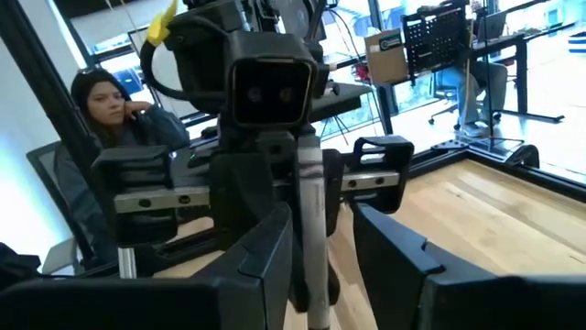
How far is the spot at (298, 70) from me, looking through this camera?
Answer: Close to 166 millimeters.
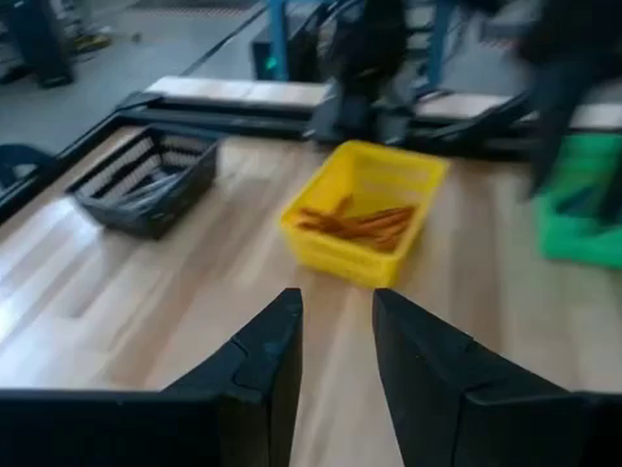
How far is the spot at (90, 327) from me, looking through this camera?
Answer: Close to 362 millimeters.
